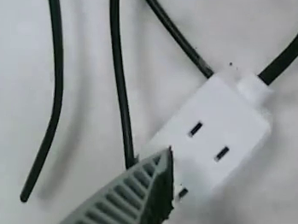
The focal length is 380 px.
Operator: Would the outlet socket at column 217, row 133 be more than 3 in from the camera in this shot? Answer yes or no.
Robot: yes
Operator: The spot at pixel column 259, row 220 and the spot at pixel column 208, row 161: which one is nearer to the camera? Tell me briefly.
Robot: Going with the spot at pixel column 208, row 161.
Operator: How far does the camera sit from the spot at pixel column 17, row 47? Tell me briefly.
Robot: Roughly 6.5 in.
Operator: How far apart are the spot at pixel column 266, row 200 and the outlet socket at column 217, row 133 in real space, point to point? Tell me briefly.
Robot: Looks like 1.7 in.
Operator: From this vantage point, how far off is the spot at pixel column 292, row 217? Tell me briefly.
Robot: Estimated at 5.9 in.
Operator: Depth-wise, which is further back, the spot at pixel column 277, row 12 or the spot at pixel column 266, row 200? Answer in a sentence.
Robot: The spot at pixel column 266, row 200, it's more distant.
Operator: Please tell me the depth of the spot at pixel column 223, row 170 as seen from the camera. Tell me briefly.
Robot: Looks like 5.1 in.
